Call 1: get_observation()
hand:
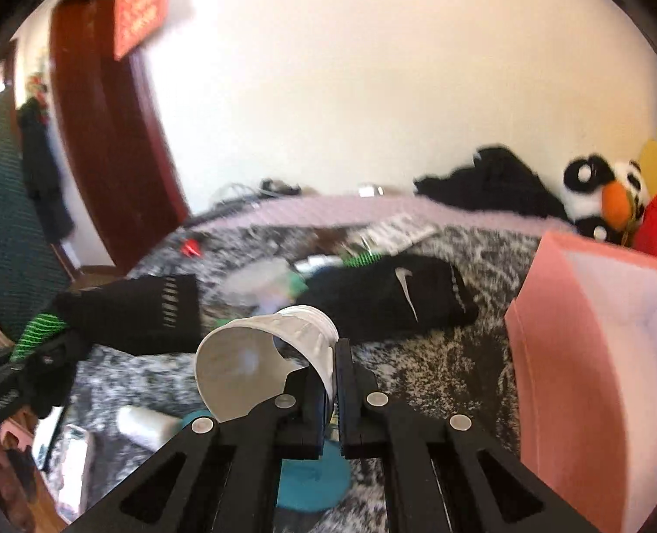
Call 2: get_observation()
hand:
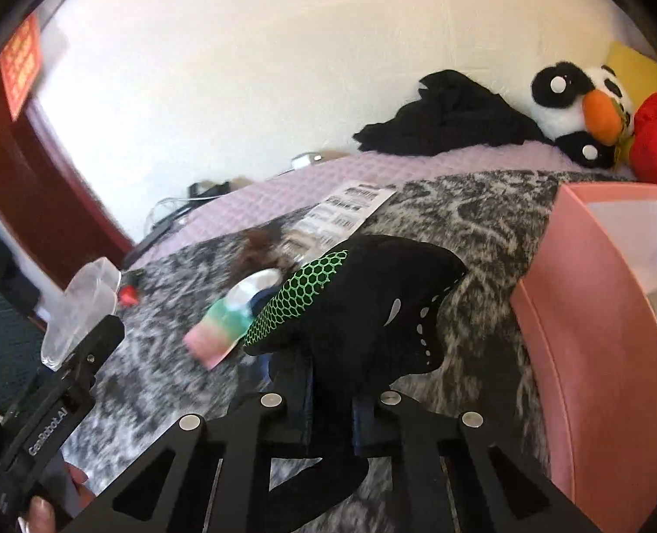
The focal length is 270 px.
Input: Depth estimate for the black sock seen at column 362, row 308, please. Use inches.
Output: ~3.5 inches
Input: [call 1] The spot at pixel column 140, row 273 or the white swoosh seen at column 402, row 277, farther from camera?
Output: The spot at pixel column 140, row 273
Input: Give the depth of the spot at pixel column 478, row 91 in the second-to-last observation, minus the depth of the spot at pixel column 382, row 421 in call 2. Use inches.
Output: 15.0 inches
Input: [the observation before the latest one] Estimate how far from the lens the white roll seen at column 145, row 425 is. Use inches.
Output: ~7.2 inches
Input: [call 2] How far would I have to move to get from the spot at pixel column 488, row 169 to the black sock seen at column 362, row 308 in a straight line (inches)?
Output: ~15.1 inches
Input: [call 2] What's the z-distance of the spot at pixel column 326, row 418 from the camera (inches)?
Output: ~3.2 inches
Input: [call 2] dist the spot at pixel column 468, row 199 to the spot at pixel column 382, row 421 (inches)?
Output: ~12.6 inches
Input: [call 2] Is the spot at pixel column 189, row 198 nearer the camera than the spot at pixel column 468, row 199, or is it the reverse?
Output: The spot at pixel column 468, row 199
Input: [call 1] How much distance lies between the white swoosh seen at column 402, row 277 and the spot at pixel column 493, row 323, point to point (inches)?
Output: ~5.3 inches
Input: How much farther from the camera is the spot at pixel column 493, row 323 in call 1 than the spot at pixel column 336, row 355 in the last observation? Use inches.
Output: 7.6 inches
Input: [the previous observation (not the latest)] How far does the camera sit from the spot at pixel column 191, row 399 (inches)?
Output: ~9.8 inches
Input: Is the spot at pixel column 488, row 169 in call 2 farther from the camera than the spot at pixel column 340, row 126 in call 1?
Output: No
